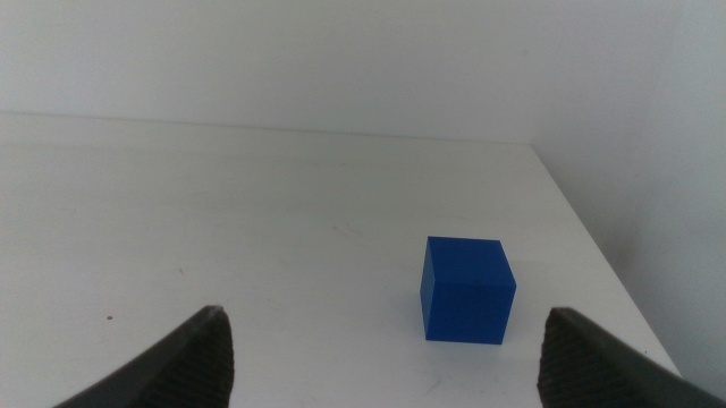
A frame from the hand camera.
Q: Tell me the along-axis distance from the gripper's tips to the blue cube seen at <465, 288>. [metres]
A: ~0.179 m
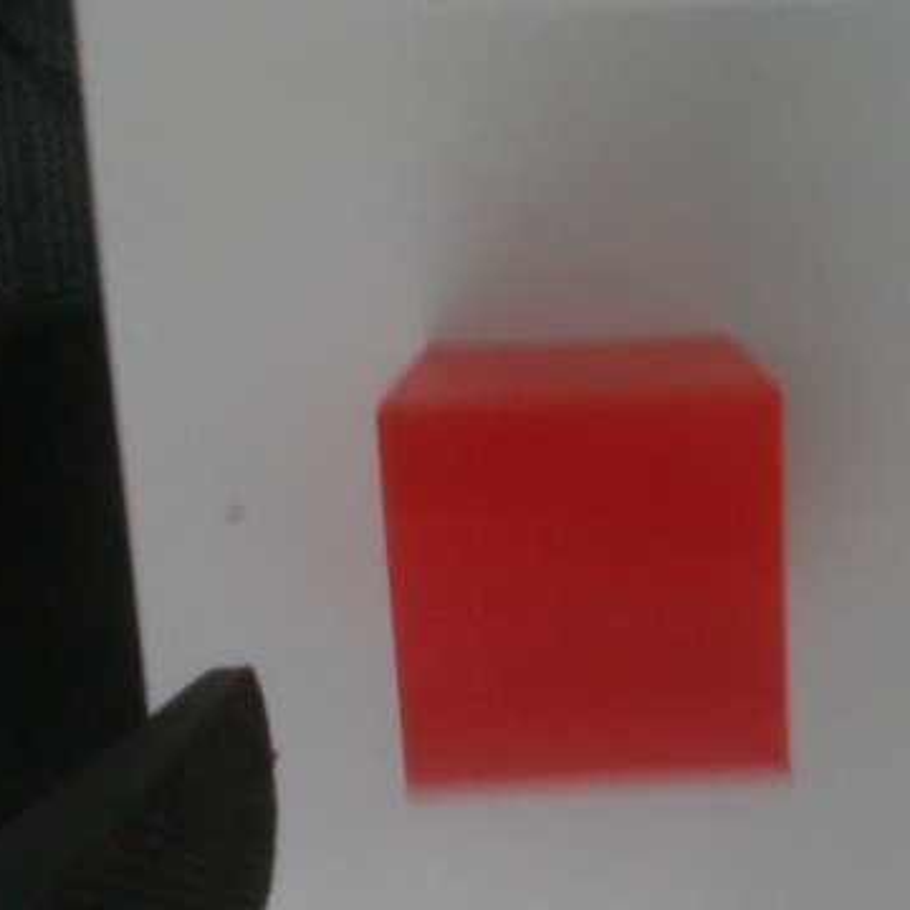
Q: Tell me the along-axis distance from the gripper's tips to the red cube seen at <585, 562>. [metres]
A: ~0.026 m
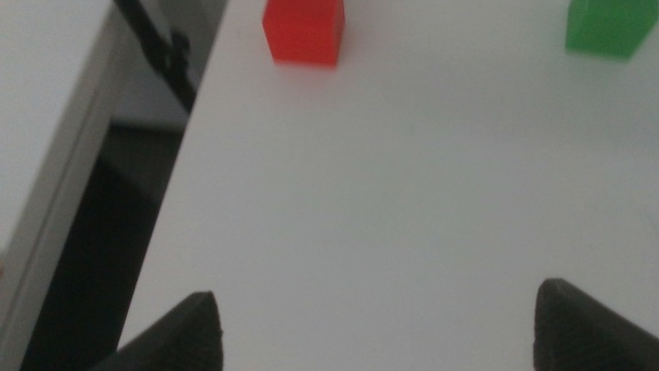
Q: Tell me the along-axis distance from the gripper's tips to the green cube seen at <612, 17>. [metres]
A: ~0.302 m
